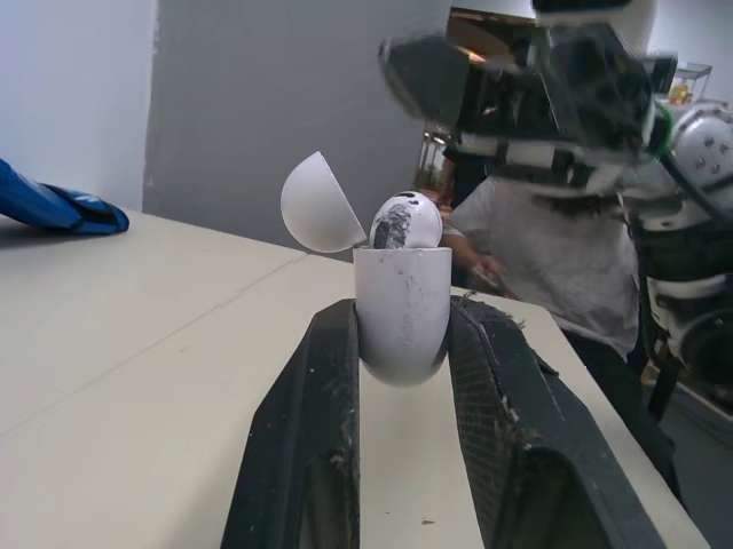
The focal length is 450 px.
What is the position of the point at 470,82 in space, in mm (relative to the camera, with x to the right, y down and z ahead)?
(41, -78, 181)

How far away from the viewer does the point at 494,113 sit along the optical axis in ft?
0.618

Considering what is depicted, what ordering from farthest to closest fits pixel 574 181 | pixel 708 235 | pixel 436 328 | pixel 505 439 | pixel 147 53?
pixel 147 53, pixel 708 235, pixel 574 181, pixel 436 328, pixel 505 439

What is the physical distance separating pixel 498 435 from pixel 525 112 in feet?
0.529

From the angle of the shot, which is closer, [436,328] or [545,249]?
[436,328]

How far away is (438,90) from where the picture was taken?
174 mm

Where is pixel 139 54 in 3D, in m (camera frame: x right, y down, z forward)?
(-0.414, -0.401, 0.810)

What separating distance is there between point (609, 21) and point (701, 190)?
135 mm

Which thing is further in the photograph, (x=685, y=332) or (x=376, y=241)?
(x=685, y=332)

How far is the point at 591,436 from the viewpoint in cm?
6.1

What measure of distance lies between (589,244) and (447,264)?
3.308 feet

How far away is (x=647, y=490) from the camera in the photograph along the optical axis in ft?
0.935

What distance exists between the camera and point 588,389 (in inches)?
16.46

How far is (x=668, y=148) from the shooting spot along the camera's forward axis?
0.241 metres

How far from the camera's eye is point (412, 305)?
0.086 m

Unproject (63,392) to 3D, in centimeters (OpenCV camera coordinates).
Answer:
(-19.4, 7.5, 28.4)

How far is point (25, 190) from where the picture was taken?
19.65 inches

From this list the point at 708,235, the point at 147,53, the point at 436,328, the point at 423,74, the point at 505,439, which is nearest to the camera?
the point at 505,439

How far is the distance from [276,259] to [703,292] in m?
0.524

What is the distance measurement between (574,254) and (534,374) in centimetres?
101.2

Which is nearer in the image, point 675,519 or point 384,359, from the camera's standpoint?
point 384,359

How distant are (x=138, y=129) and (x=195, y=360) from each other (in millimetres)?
677

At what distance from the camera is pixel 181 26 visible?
31.68 inches
